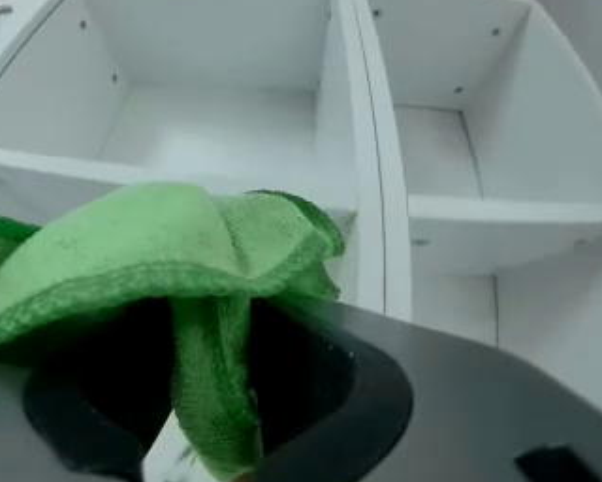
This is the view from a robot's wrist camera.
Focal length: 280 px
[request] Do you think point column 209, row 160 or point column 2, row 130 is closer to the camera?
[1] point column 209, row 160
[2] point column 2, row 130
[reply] [2]
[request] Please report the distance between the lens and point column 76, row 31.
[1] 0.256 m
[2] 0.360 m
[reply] [1]
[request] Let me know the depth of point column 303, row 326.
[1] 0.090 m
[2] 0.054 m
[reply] [1]
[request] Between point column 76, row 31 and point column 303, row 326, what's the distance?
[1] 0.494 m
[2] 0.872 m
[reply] [1]
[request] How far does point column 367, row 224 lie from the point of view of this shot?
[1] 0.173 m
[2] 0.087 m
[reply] [1]
